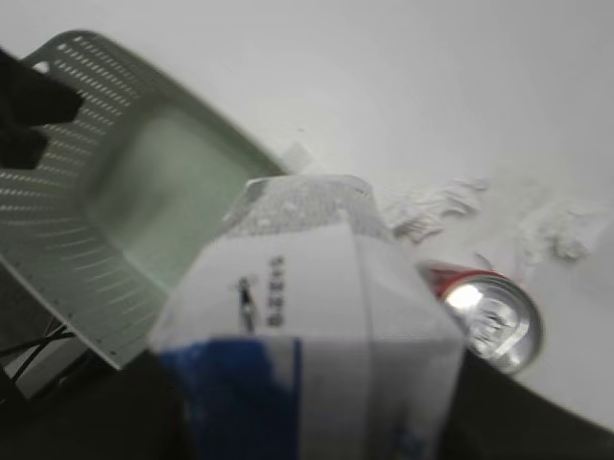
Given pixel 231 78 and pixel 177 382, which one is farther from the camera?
pixel 231 78

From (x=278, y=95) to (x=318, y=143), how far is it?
54 mm

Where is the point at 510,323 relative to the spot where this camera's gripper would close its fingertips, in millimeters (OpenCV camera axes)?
(103, 31, 119)

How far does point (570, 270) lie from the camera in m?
0.371

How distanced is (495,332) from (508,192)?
0.172 meters

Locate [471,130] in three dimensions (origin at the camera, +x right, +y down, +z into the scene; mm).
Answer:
(133, -67, 386)

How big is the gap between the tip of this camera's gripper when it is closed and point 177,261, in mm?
289

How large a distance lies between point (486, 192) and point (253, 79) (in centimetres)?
21.6

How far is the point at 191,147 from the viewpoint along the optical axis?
15.71 inches

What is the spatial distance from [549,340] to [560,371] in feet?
0.080

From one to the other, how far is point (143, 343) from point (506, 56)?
0.357 meters

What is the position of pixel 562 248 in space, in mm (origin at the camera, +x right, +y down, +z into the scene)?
(185, 26, 346)

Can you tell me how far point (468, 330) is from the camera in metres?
0.242

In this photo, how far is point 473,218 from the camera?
0.380m

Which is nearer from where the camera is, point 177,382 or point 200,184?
point 177,382

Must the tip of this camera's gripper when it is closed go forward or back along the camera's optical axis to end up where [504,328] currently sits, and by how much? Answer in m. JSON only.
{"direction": "forward", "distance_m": 0.119}

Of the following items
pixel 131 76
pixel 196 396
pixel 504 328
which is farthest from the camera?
pixel 131 76

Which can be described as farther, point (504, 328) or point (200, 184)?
point (200, 184)

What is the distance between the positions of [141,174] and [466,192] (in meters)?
0.270

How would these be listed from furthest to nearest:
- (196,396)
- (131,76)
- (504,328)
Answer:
(131,76) → (504,328) → (196,396)

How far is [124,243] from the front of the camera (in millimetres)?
395

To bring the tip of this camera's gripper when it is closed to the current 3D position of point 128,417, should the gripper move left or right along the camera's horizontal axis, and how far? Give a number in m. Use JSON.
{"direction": "left", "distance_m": 0.023}

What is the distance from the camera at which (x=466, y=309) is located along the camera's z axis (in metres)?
0.242

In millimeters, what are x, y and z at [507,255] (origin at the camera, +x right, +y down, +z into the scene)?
(148, 32, 355)

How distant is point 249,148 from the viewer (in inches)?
15.42

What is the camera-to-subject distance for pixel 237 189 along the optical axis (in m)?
0.391

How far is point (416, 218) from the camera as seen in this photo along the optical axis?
38.2cm
